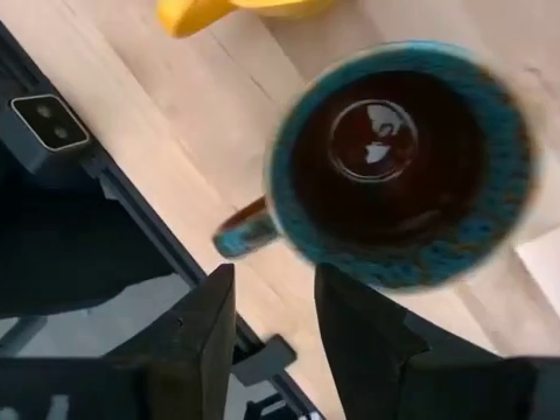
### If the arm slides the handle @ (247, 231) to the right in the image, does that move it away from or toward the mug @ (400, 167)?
Toward

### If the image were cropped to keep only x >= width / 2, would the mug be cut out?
No

